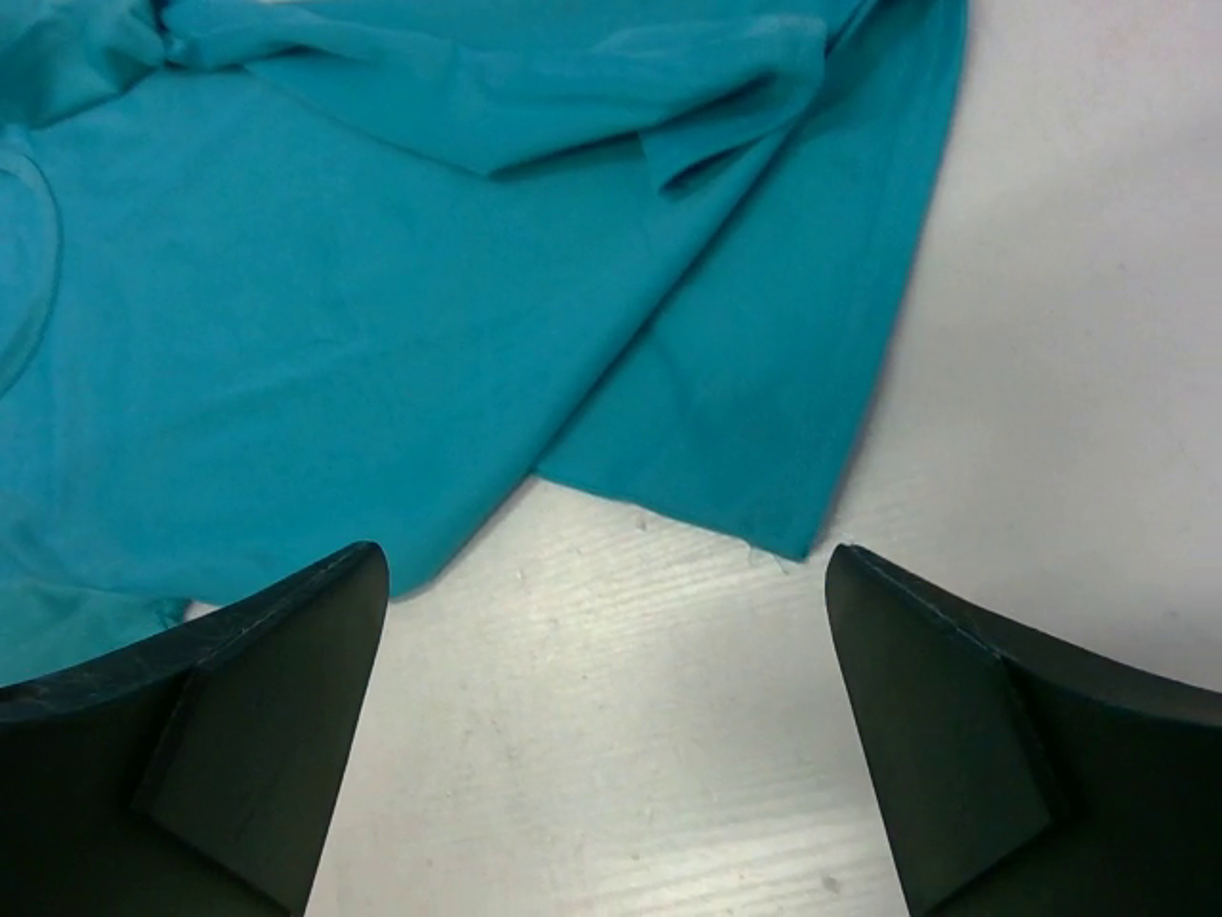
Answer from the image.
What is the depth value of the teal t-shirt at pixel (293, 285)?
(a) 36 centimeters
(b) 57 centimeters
a
